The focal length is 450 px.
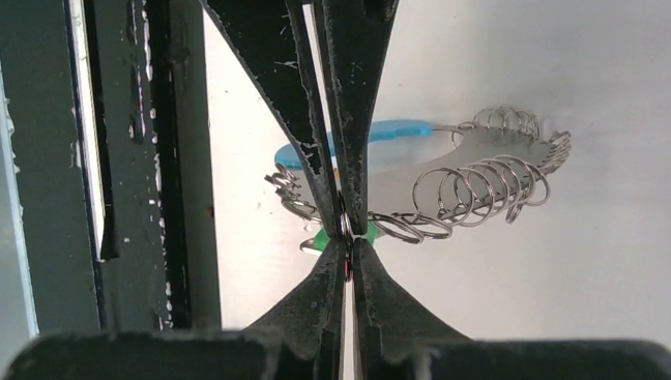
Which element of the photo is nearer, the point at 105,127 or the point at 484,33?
the point at 484,33

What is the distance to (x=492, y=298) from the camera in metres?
0.305

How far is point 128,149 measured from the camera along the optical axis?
0.334 m

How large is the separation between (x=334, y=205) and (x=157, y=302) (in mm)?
266

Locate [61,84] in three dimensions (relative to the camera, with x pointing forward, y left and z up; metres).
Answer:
(0.331, 0.199, 0.077)

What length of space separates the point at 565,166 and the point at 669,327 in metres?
0.132

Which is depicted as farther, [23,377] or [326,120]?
[326,120]

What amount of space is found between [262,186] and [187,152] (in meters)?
0.065

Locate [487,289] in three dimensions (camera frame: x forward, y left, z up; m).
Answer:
(0.305, -0.106, -0.069)

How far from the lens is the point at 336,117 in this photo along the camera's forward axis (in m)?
0.118

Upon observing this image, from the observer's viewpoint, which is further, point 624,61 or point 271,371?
point 624,61

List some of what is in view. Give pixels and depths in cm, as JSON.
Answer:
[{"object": "light-blue sleeve", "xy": [392, 133], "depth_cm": 29.8}]

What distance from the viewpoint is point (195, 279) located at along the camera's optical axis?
1.154ft

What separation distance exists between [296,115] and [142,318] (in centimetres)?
30.3

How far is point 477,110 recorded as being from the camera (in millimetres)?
287

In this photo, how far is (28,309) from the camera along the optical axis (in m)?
0.372

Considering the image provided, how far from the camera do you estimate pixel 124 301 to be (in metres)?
0.355

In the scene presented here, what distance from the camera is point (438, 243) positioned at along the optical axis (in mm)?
305
